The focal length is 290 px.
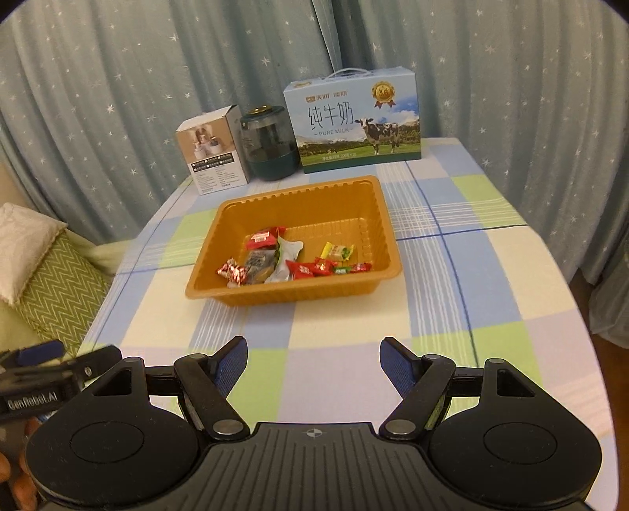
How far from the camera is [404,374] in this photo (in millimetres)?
101

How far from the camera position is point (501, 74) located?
1.824 feet

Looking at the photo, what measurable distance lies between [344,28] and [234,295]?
2.387 ft

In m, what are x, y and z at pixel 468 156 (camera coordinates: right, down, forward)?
(0.366, -0.275, 0.589)

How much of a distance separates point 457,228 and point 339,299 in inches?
8.96

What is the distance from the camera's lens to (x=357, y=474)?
0.044 metres

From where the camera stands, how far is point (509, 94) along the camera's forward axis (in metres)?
0.589

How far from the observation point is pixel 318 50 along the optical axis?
568 mm

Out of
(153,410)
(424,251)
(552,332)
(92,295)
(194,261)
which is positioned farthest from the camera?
(92,295)

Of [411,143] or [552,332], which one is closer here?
[552,332]

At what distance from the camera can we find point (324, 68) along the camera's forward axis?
602mm

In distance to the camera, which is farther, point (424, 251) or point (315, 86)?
point (315, 86)

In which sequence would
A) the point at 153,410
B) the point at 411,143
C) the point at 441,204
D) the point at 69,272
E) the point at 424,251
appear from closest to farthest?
the point at 153,410 < the point at 424,251 < the point at 441,204 < the point at 411,143 < the point at 69,272

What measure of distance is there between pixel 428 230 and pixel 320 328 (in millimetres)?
236

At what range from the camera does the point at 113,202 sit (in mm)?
1025

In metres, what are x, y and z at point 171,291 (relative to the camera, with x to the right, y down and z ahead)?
(-0.247, 0.034, 0.469)

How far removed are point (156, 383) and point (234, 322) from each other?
1.064 ft

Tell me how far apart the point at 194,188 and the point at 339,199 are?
48.6 centimetres

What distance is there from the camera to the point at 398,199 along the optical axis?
1.692 feet

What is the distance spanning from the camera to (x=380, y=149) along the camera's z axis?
603mm

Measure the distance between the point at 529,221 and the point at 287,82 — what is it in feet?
3.547

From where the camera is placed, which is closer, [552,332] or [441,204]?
[552,332]

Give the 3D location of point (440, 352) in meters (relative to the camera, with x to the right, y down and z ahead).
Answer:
(0.142, 0.091, 0.302)
